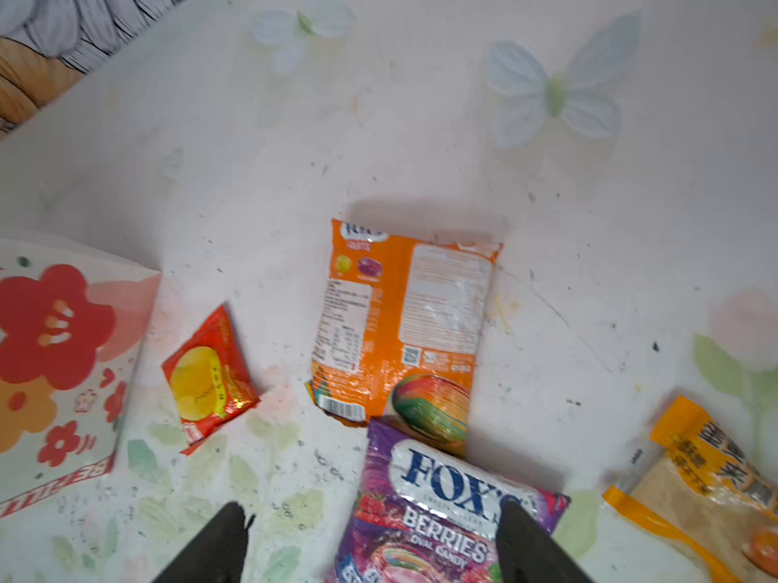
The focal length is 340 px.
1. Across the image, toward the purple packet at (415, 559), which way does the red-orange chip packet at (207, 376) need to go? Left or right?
Right
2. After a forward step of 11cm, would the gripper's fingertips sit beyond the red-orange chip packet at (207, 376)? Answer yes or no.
No
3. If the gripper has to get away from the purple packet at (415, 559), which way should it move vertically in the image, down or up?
Up
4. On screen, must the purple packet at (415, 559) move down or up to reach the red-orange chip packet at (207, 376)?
Up
